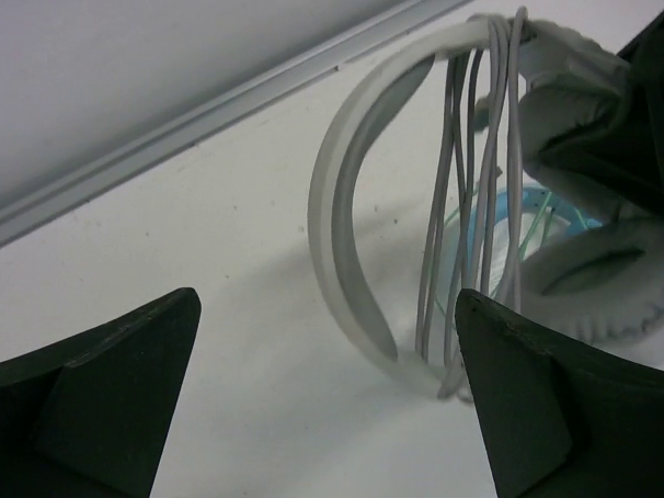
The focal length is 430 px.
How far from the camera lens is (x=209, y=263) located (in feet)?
1.594

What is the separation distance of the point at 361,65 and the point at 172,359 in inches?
19.59

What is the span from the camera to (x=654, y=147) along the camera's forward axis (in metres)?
0.191

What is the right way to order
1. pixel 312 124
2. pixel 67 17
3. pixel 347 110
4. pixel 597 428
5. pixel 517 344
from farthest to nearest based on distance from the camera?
1. pixel 312 124
2. pixel 67 17
3. pixel 347 110
4. pixel 517 344
5. pixel 597 428

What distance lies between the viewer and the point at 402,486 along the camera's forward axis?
0.420 meters

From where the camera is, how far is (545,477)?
0.276ft

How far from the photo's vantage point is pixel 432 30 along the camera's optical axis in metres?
0.551

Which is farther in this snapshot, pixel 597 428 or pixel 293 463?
pixel 293 463

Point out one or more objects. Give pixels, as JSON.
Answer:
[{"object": "headband", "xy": [344, 200]}]

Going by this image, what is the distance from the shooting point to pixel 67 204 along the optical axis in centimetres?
52.2

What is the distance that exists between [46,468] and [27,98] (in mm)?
493

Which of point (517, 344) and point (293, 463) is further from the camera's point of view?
point (293, 463)

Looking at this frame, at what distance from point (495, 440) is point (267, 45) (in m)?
0.547

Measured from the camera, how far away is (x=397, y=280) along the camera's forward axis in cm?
47.1

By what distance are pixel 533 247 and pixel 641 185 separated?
0.892 feet

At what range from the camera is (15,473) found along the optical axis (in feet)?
0.230

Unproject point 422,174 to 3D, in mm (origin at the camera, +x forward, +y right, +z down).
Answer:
(500, 106, -87)

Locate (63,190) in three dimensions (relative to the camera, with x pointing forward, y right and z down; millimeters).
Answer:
(533, -333, -73)
